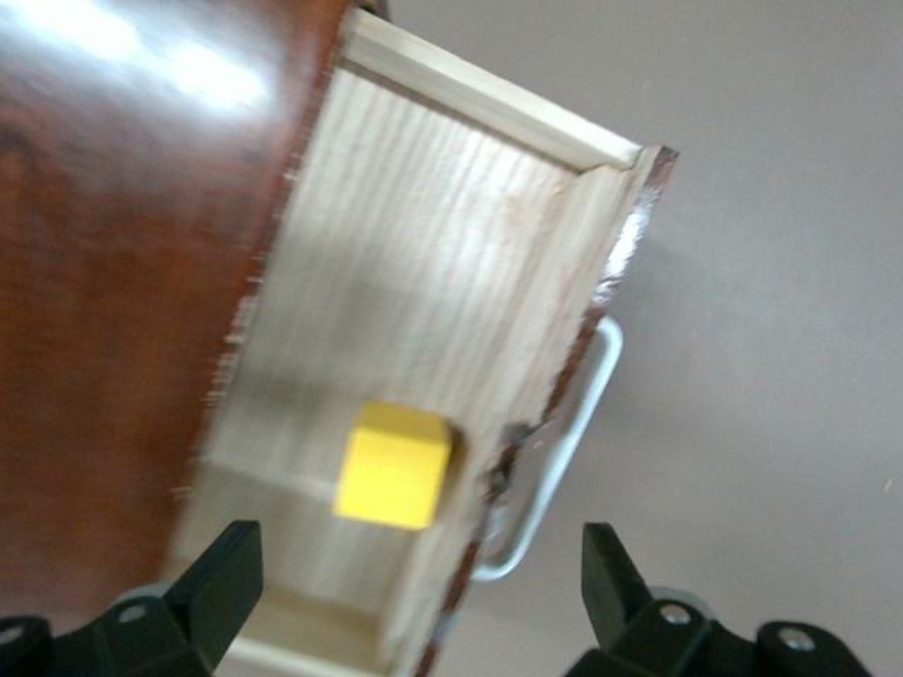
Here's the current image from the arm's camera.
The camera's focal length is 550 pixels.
[request] The block — how wide is it in reality (millimeters)? Just the number.
[reply] 53
